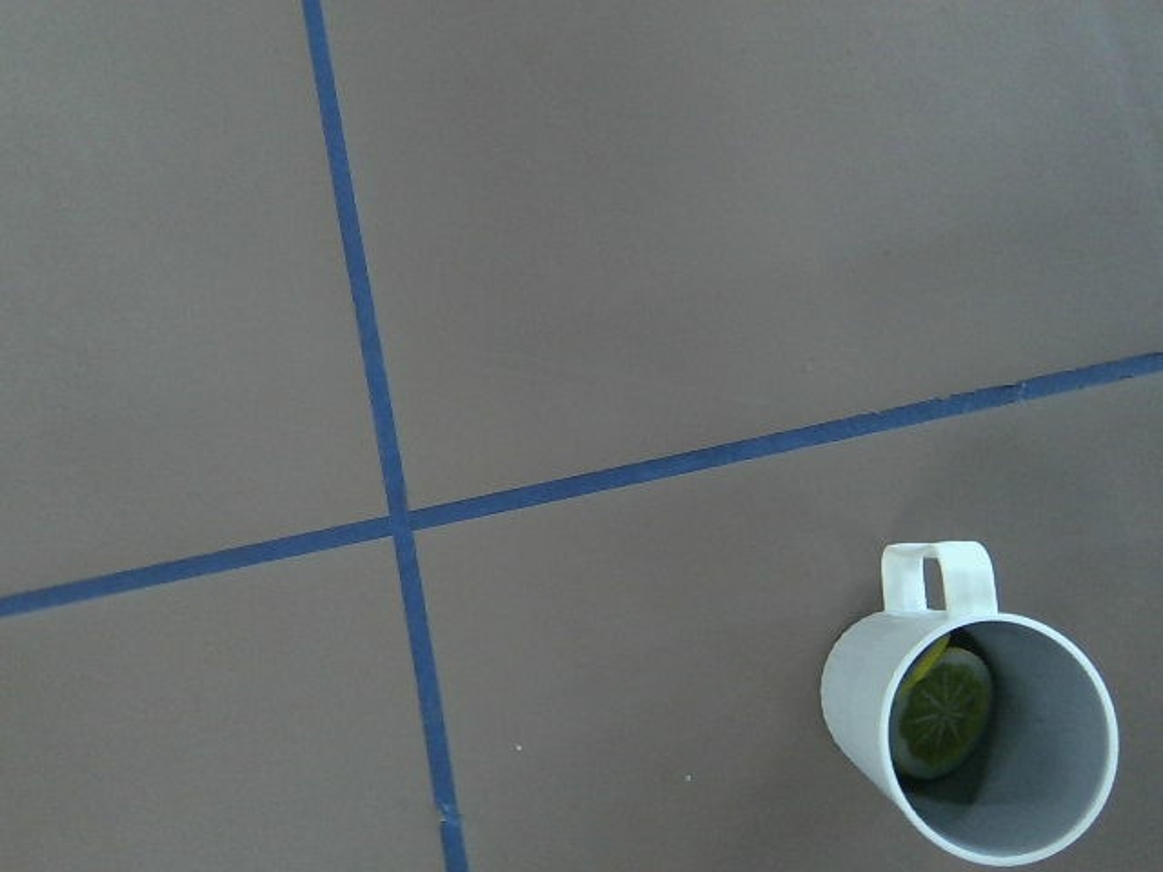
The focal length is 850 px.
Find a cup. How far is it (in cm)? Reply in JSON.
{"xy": [1036, 780], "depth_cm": 33.6}
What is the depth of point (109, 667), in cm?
40.4
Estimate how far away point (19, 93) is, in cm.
44.9
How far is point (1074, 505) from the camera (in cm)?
40.0
